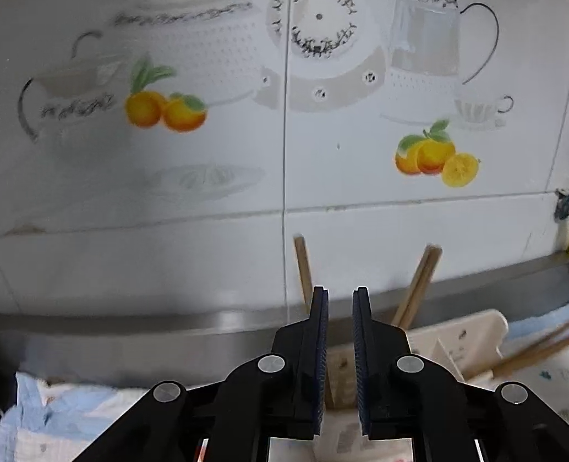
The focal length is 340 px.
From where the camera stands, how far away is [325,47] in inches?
8.99

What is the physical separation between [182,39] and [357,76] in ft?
0.455

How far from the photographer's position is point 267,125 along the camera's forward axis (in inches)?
10.06

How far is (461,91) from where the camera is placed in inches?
10.13

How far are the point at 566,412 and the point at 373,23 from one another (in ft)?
1.648

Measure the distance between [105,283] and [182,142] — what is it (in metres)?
0.169

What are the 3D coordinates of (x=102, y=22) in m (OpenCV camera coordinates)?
(-0.144, -0.149, 0.191)

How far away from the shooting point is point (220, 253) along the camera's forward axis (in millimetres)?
311

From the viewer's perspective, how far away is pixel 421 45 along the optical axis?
232mm

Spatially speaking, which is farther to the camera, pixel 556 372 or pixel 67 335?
pixel 556 372

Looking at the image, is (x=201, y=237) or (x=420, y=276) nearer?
(x=420, y=276)

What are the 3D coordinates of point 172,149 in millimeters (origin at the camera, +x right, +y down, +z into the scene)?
(-90, -63, 253)

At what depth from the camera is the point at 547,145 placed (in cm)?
30.0

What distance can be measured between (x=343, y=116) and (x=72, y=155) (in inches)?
9.07

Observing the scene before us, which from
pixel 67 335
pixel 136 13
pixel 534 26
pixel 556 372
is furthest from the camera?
pixel 556 372

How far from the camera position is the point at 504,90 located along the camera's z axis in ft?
0.852

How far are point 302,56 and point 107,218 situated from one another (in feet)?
0.699

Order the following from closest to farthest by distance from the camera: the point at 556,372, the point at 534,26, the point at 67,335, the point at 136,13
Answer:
the point at 136,13, the point at 534,26, the point at 67,335, the point at 556,372

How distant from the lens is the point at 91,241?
0.929ft

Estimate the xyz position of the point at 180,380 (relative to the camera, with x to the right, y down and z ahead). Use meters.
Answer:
(-0.124, 0.171, 0.352)

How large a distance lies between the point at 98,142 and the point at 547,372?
591mm

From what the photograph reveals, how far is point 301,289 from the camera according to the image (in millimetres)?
347

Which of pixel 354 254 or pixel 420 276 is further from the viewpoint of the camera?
pixel 354 254
